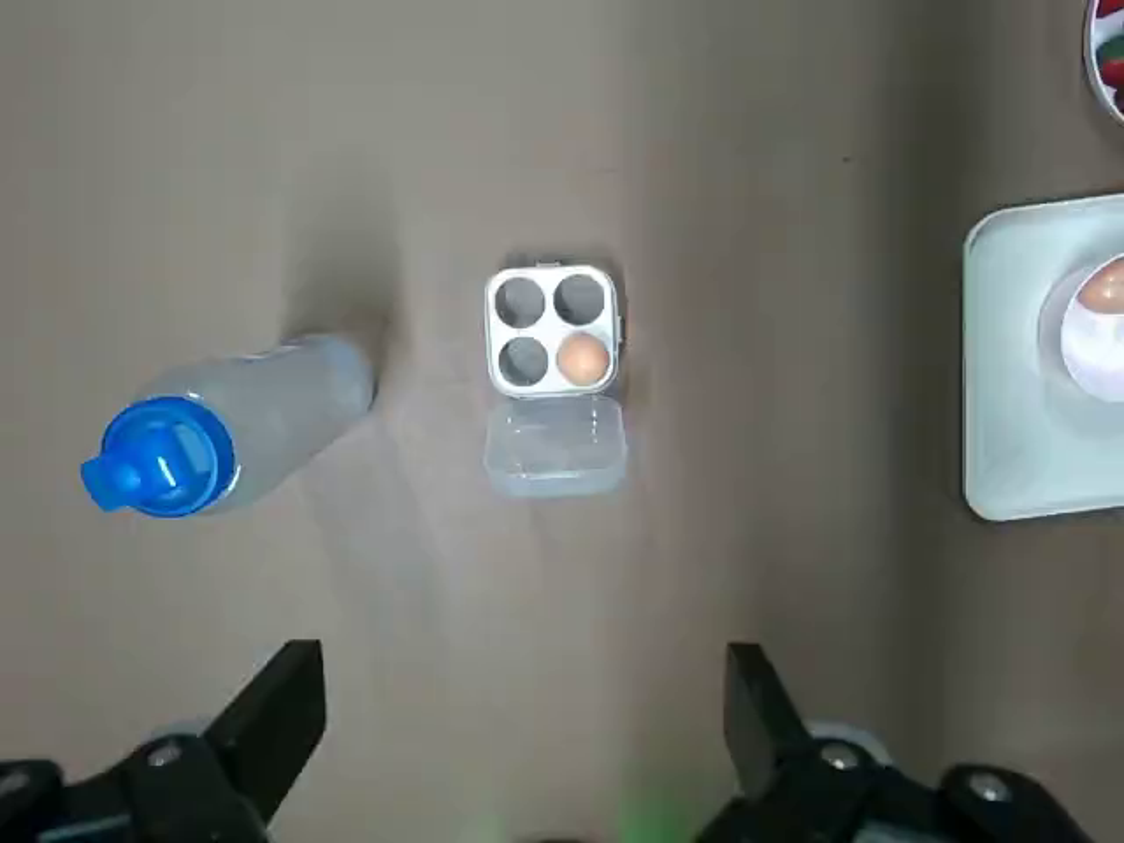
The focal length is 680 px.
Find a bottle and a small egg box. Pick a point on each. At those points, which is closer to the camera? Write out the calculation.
Bottle: pixel (216, 431), depth ≈ 35.6 cm
Small egg box: pixel (536, 306), depth ≈ 54.7 cm
Comparison: 35.6 < 54.7
Answer: bottle
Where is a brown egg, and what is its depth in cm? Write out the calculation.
Pixel: (583, 355)
Edge pixels: (564, 341), (601, 378)
Size in the image = √((601 - 564)² + (378 - 341)²) = 52 px
Physical size ≈ 4.1 cm
Depth = focal length · physical size / size in the image = 680 · 4.1 / 52 = 53.6 cm
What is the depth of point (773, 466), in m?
0.59
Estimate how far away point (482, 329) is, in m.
0.57
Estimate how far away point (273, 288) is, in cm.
56.2
